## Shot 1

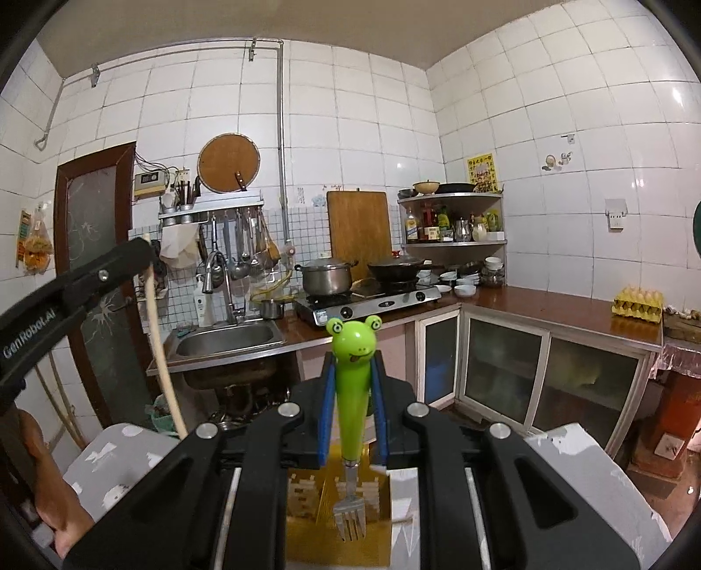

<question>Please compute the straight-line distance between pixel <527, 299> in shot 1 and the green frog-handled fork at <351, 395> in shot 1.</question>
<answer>1.554m</answer>
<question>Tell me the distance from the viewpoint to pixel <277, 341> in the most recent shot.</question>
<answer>1.043m</answer>
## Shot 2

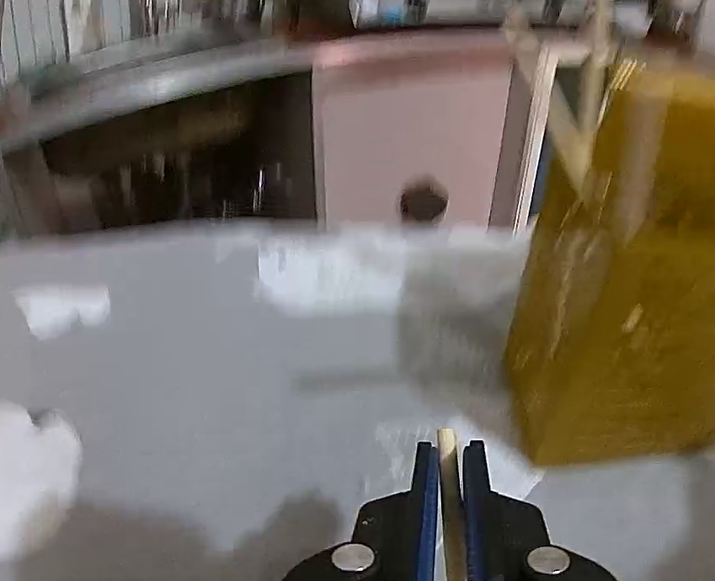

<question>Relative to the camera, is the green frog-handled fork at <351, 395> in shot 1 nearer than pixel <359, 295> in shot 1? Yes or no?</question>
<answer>yes</answer>
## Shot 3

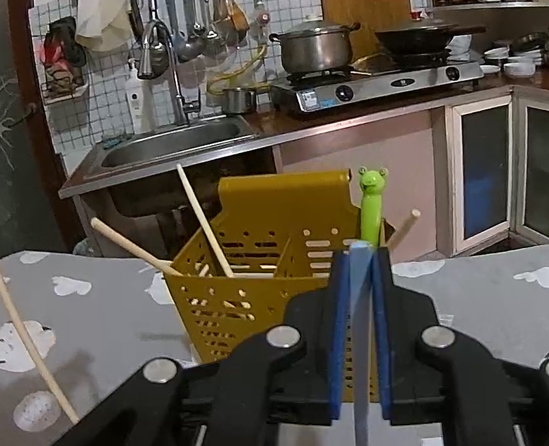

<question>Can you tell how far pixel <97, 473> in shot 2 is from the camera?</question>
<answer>0.219m</answer>
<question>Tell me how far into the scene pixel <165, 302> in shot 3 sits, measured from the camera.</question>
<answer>0.462m</answer>
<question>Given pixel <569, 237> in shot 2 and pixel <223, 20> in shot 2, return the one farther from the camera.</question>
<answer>pixel <223, 20> in shot 2</answer>
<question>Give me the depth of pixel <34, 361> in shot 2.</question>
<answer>0.273m</answer>
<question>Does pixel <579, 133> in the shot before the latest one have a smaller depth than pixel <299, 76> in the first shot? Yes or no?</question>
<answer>yes</answer>
